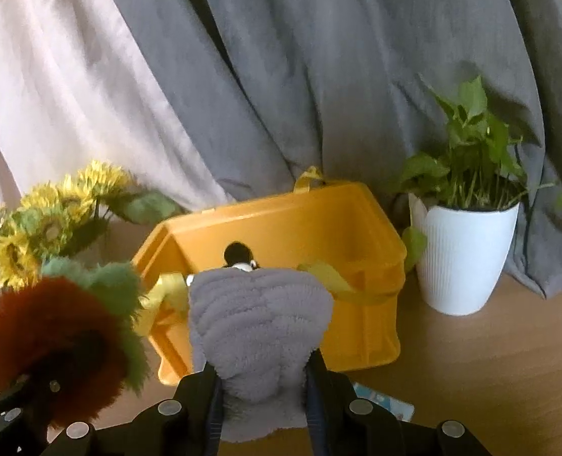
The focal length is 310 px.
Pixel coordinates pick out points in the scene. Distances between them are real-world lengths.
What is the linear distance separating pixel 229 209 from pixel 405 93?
0.31 m

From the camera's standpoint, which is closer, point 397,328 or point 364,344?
point 364,344

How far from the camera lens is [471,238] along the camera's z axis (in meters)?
0.27

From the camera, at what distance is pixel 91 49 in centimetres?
36.1

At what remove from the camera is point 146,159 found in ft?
1.48

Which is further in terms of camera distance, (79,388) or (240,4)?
(240,4)

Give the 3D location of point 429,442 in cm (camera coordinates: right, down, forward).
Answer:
(3.9, 5.2, 5.7)

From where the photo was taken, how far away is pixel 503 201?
0.28 meters

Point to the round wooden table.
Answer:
[512,399]

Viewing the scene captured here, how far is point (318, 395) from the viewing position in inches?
2.89

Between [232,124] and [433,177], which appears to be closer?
[433,177]

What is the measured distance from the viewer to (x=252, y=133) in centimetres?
42.1

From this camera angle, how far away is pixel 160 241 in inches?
15.56

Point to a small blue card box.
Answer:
(389, 403)

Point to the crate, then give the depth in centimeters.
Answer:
(365, 303), 25.3 centimeters

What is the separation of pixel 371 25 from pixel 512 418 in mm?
466

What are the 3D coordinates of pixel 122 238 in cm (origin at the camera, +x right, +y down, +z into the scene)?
(-29.0, 1.4, 52.0)

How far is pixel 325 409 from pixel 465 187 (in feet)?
1.03

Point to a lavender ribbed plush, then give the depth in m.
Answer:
[259,323], 0.093 m

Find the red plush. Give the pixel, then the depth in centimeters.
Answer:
(52, 328), 10.2 centimeters

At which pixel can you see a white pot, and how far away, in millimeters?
(461, 263), 296 millimeters

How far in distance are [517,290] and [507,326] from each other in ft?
0.26

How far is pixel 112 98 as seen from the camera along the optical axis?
15.54 inches
